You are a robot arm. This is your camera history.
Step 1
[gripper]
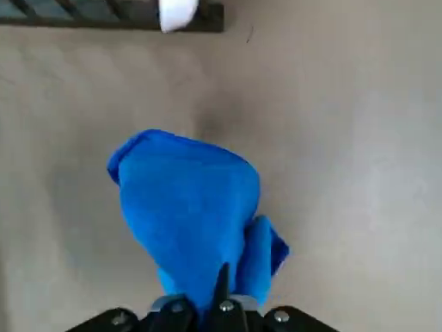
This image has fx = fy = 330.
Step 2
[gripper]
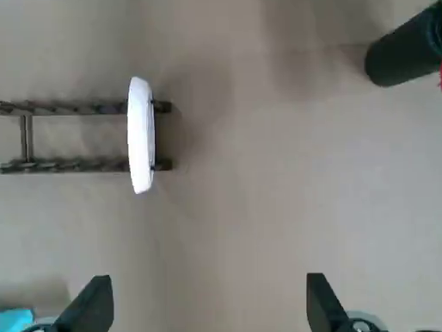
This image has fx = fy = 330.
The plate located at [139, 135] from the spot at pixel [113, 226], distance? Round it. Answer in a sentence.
They're about 26cm apart.
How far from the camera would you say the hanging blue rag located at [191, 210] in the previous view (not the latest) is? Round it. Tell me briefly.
Estimated at 16cm.
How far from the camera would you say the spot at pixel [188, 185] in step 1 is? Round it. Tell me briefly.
17cm from the camera.
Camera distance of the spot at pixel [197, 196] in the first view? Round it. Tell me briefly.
Looks like 17cm.
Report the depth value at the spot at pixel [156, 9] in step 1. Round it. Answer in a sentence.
Its depth is about 31cm.
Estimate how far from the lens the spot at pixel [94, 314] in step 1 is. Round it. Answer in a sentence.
The spot at pixel [94, 314] in step 1 sits about 33cm away.
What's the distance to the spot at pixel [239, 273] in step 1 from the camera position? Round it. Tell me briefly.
16cm from the camera.
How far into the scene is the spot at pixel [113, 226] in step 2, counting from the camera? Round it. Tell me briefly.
64cm or so.
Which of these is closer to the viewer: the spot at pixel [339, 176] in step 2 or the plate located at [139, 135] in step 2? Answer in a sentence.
The plate located at [139, 135] in step 2 is nearer.
